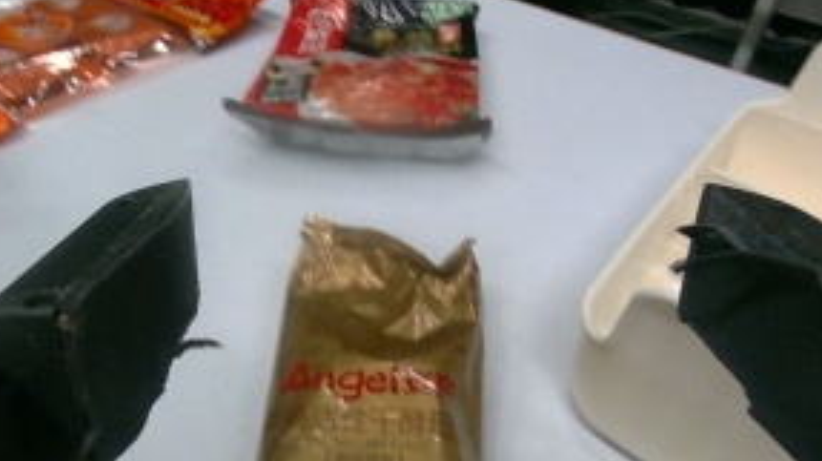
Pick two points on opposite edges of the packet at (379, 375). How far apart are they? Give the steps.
Actual span ≈ 7.5 cm
Edge pixels: (276, 375), (479, 375)
Apparent span = 479 - 276 = 203 px
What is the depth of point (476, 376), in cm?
24.1
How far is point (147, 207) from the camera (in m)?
0.082
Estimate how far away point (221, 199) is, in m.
0.343
